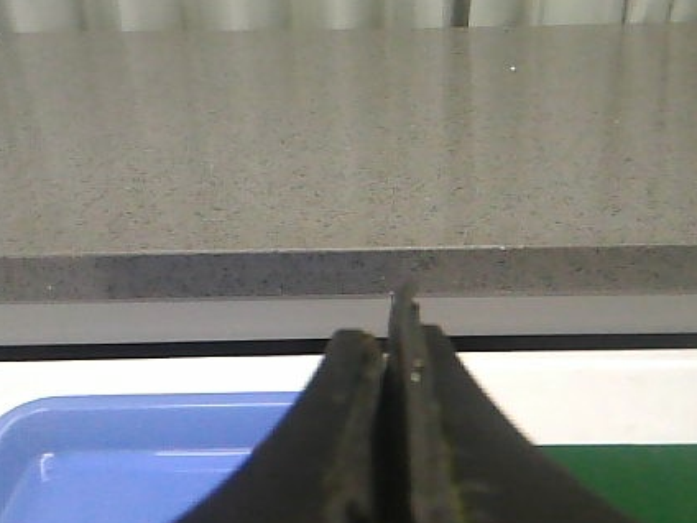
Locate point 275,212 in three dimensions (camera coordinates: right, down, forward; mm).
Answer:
(-59, -39, 647)

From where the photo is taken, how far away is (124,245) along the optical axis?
609 mm

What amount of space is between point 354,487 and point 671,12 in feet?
4.04

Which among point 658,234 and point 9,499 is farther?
point 658,234

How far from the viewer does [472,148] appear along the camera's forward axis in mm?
756

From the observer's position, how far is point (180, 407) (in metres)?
0.55

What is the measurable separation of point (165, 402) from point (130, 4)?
772mm

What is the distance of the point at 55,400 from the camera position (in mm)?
557

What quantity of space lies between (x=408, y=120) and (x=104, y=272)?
0.36m

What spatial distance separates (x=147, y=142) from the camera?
78.9cm

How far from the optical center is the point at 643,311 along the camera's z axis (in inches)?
24.30

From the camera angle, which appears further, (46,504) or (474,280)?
(474,280)

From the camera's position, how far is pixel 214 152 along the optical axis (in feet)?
2.51

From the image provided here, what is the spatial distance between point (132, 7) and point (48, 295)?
0.66 meters

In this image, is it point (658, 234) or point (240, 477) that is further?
point (658, 234)

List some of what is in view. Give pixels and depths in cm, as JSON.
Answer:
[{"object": "blue tray", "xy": [104, 494], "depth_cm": 52.7}]

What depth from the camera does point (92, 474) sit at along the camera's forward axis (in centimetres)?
54.2

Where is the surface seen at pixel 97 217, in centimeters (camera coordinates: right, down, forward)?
(-19.8, -3.5, 65.1)
